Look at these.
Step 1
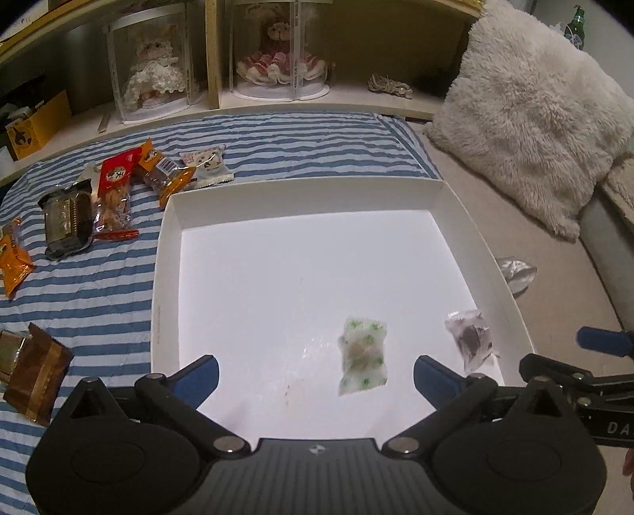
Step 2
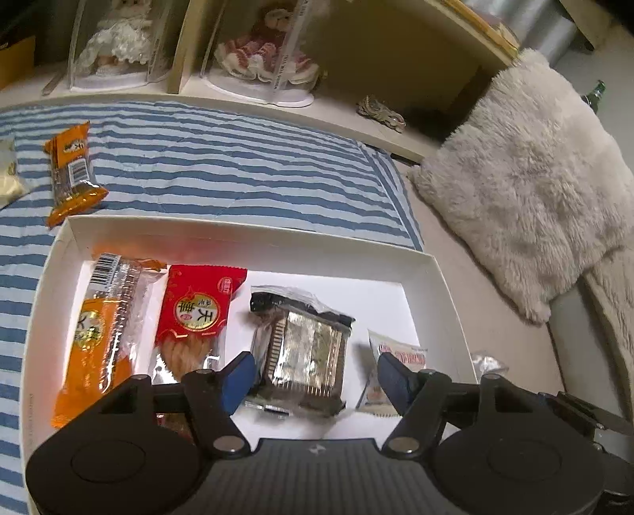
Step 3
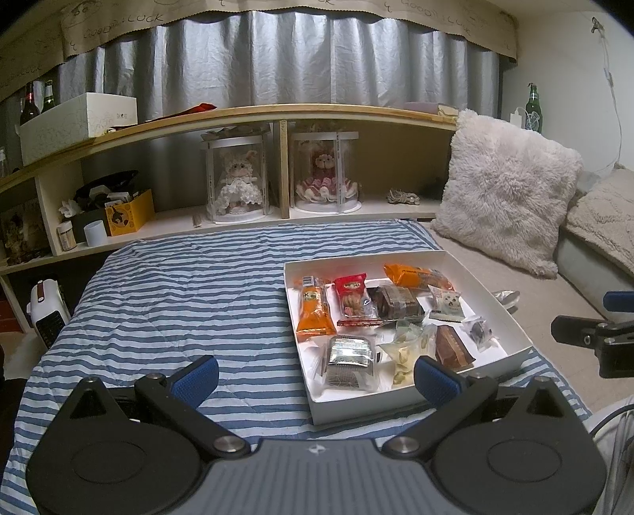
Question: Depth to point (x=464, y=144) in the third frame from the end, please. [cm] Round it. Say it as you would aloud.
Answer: forty-two centimetres

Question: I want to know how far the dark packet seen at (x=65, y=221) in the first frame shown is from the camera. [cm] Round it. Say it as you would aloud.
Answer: twenty-four centimetres

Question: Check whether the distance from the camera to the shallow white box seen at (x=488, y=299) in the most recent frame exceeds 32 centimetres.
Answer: yes

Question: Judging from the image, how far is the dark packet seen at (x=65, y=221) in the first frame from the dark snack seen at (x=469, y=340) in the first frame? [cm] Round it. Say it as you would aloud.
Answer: forty-five centimetres

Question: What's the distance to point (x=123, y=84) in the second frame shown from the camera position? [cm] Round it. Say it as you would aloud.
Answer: twenty-eight centimetres

